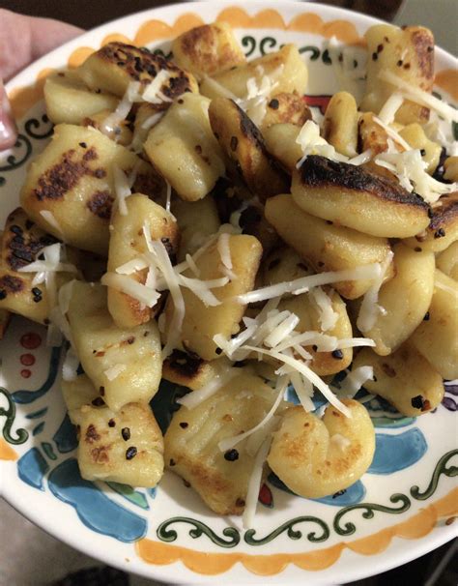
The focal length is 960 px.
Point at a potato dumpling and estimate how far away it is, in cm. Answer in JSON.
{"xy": [81, 185], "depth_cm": 29.9}
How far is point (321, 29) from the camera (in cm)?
37.2
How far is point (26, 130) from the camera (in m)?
0.340
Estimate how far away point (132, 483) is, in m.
0.281
